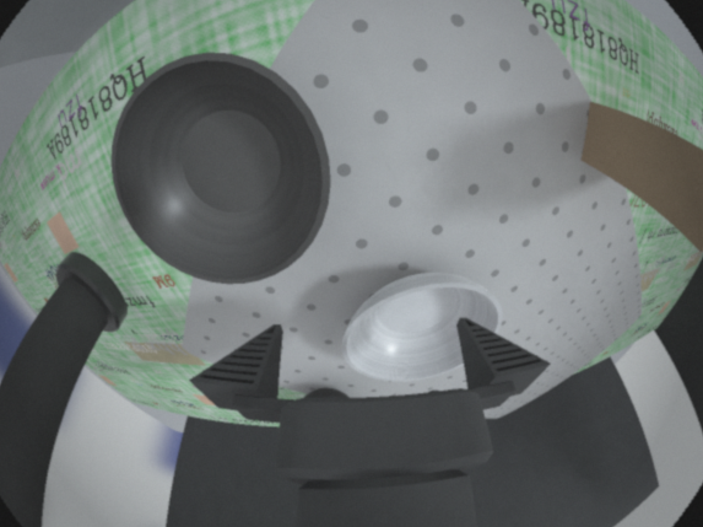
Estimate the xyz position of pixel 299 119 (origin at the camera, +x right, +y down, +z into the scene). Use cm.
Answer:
(-1.8, -5.1, 8.1)

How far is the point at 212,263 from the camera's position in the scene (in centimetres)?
11.8

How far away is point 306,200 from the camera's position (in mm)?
106

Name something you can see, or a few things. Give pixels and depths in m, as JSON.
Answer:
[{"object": "bowl", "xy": [416, 327], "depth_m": 0.187}]

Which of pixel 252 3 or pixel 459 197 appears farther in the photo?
pixel 459 197

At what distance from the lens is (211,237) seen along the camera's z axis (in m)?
0.12

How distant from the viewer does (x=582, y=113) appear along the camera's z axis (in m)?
0.09

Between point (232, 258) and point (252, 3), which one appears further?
point (232, 258)

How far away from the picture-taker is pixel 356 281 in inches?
6.37

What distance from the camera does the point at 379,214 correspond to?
133 millimetres

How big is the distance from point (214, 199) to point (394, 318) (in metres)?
0.14

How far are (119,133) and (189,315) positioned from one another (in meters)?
0.15

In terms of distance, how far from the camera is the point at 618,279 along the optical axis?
17.5 cm

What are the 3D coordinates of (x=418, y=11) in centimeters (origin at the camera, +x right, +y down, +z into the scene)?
(2.9, -10.6, 7.0)

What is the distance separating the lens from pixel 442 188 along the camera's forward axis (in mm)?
124

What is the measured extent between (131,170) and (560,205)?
241 mm

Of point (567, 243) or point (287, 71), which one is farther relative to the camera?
point (567, 243)

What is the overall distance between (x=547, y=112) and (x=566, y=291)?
0.541ft
